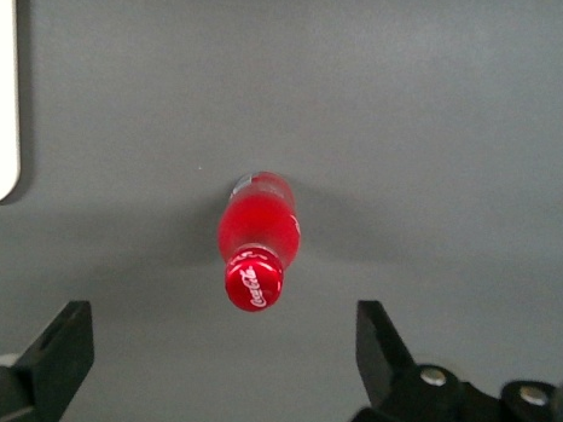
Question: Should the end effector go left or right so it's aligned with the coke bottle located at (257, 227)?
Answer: Right.

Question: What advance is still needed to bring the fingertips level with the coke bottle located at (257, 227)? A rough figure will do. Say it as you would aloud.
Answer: Ten centimetres.

